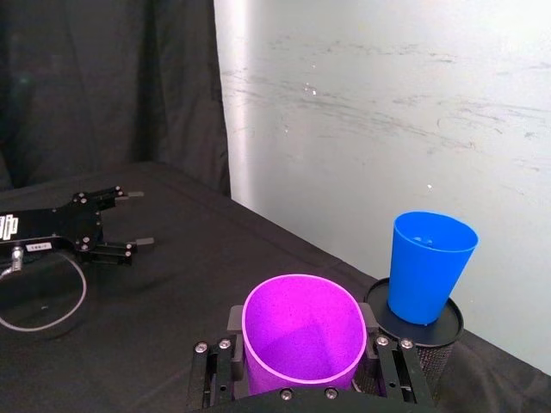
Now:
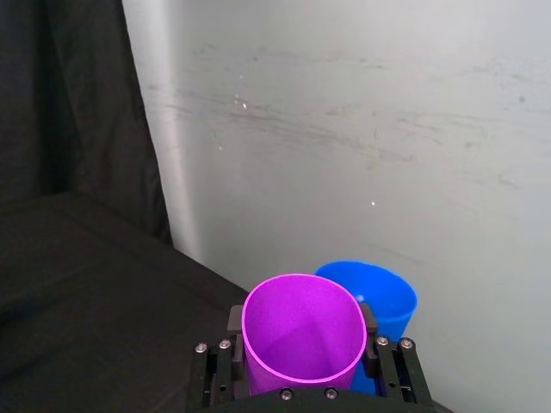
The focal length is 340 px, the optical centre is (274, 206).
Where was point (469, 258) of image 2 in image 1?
[519, 240]
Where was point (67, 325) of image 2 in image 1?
[177, 259]
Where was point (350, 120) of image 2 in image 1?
[415, 109]
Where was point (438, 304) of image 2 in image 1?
[484, 282]
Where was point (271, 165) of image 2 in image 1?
[334, 148]
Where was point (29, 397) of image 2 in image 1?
[161, 302]
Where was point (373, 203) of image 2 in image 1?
[429, 186]
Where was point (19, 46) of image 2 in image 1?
[131, 33]
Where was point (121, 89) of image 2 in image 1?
[204, 73]
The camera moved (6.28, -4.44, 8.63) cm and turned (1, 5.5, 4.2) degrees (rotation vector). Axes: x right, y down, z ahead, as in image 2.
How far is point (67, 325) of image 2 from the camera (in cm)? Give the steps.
Same point in image 1: (177, 259)
Lens distortion: small
With the camera's turn undone = (177, 259) rotated by (-1, -5.5, -4.2) degrees = (145, 275)
Shift in x = 145 − 67 = 78 px
Pixels from centre = 145 − 274 = -129 px
Depth = (focal length × move right − pixels from centre × move ahead) ÷ shift = (340 × 6.28 − (-129) × 8.63) ÷ 78 = (2135.2 − (-1113.27)) ÷ 78 = 3248.47 ÷ 78 = 41.6 cm
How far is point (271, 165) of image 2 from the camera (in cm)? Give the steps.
Same point in image 1: (334, 148)
Lens distortion: small
With the camera's turn undone = (334, 148) rotated by (-1, -5.5, -4.2) degrees = (297, 152)
Shift in x = 297 − 271 = 26 px
Pixels from centre = 297 − 274 = 23 px
Depth = (focal length × move right − pixels from centre × move ahead) ÷ shift = (340 × 6.28 − 23 × 8.63) ÷ 26 = (2135.2 − 198.49) ÷ 26 = 1936.71 ÷ 26 = 74.5 cm
